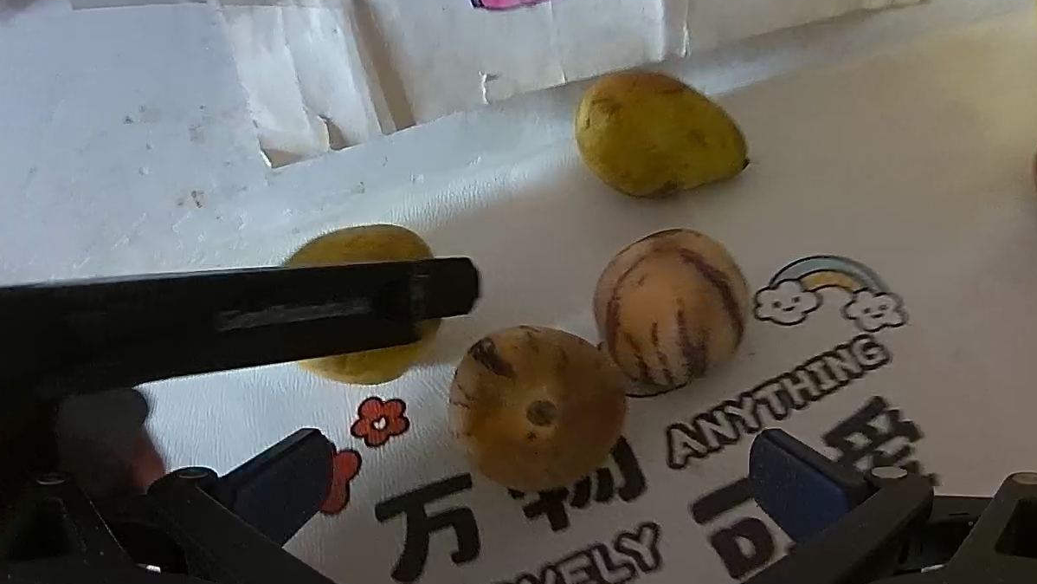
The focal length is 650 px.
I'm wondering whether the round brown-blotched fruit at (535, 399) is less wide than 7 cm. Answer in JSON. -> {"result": true}
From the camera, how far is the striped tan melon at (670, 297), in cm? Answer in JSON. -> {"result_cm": 18.7}
